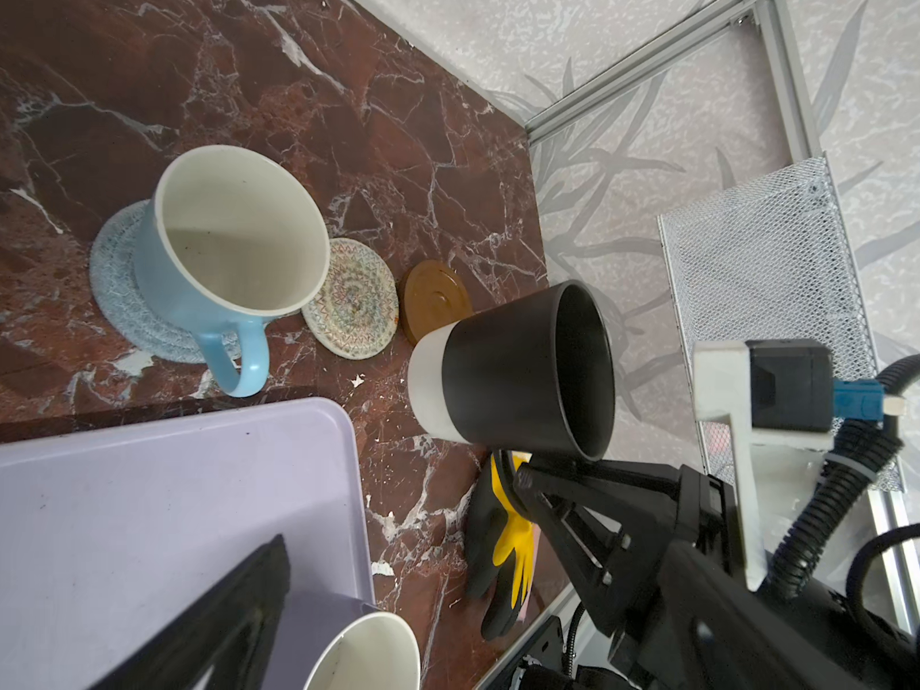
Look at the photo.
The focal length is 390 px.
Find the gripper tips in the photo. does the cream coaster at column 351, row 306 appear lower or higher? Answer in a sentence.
In the photo, the cream coaster at column 351, row 306 appears higher than the gripper tips.

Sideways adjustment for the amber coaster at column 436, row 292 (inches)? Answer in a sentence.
To line the gripper up with the amber coaster at column 436, row 292, it needs to move 1.5 in to the left.

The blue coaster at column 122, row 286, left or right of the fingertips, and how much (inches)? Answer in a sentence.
For the fingers to line up with the blue coaster at column 122, row 286, the hand should shift 8.3 in to the left.

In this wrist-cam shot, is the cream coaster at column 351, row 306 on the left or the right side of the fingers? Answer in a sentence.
From the hand's current position, the cream coaster at column 351, row 306 is to the left.

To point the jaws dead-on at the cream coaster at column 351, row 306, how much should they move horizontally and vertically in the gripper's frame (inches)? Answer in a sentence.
In the end effector's frame, pointing the fingers straight at the cream coaster at column 351, row 306 calls for a shift of 4.3 in to the left and 1.7 in down.

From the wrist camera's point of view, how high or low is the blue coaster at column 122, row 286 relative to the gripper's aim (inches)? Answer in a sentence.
Viewed through the wrist-mounted camera, the blue coaster at column 122, row 286 is displaced vertically from the gripper's boresight by 0.4 in up.

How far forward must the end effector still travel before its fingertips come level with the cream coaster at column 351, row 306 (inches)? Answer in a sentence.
The cream coaster at column 351, row 306 lies ahead of the gripper tips, along the gripper axis, by 10.8 in.

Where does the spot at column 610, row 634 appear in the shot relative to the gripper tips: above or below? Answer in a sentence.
In the shot, the spot at column 610, row 634 is below the gripper tips.

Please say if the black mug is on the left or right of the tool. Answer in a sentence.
The lateral correction needed for the black mug is to the right.

